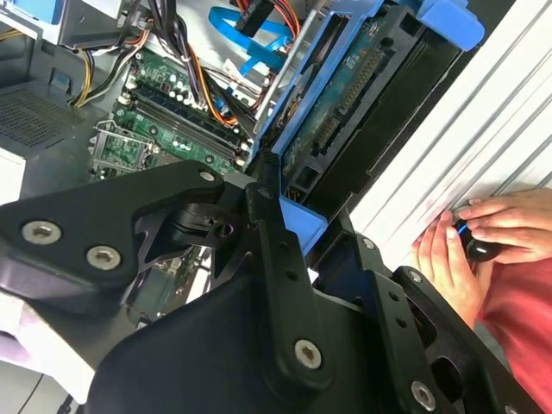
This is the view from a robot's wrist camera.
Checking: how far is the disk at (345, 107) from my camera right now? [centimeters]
That's 11.5 cm.

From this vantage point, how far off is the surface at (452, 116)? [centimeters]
I'd estimate 40.9 cm.

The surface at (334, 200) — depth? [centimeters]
Close to 13.1 cm.

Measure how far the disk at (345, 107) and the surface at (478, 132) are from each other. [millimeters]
My estimate is 382 mm.

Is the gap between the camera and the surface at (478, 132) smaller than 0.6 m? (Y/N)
Y

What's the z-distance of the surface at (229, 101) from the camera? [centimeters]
The depth is 34.2 cm.

